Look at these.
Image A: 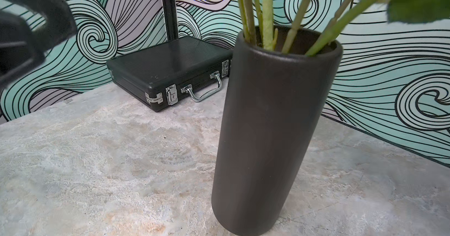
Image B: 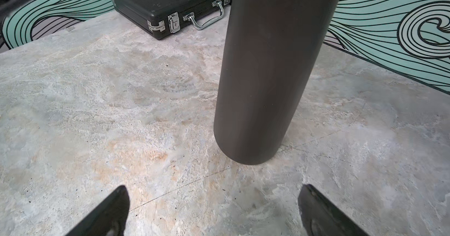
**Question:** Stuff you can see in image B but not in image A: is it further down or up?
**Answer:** Down.

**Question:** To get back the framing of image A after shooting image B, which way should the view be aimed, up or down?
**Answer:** Up.

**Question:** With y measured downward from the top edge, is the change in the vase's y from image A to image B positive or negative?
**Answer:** Negative.

